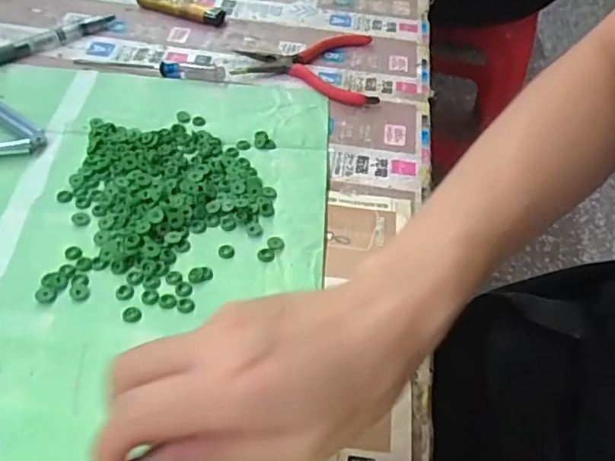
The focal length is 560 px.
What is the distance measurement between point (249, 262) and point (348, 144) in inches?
5.00

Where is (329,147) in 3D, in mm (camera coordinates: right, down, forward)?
(16, -60, 399)

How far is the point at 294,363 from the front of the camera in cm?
19.1

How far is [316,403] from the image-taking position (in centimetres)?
19.0

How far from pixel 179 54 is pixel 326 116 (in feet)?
0.456

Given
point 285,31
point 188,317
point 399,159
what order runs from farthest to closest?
point 285,31
point 399,159
point 188,317

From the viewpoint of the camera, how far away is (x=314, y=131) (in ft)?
1.333

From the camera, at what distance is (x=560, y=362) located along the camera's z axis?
36.7 centimetres

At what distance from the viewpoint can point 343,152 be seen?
0.397m

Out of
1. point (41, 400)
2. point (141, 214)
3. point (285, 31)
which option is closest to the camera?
point (41, 400)

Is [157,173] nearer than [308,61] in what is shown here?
Yes

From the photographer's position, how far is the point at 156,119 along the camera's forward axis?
0.398 metres

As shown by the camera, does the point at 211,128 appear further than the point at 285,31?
No

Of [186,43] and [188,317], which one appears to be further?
[186,43]

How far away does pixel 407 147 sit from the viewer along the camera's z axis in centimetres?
40.6

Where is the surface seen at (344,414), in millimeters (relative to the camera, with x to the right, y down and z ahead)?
(13, 64, 193)

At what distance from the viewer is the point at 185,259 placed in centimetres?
32.4

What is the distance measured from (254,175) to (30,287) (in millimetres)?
150

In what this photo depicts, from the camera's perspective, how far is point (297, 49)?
0.479 m

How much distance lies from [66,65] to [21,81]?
37mm

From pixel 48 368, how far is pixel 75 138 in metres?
0.172

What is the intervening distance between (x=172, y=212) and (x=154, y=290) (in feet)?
0.173

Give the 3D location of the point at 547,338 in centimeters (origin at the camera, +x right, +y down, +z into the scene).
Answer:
(16.4, 7.4, 38.0)
